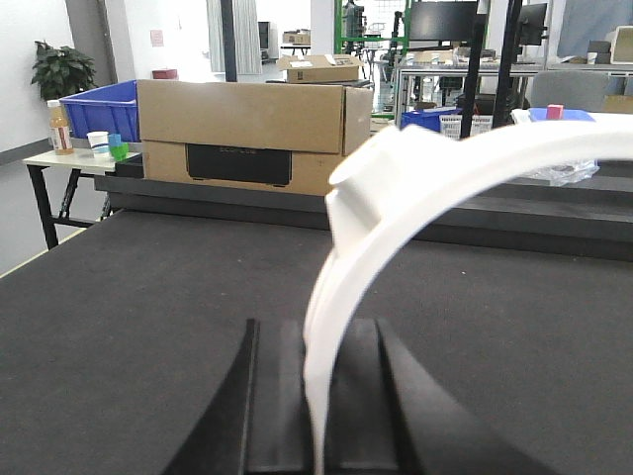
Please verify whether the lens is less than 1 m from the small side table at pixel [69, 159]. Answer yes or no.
no
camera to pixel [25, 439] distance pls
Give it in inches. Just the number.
20.9
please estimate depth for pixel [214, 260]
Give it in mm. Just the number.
901
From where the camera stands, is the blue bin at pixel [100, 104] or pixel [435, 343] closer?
pixel [435, 343]
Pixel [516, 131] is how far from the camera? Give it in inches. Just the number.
3.4
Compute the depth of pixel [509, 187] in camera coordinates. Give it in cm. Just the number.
110.0
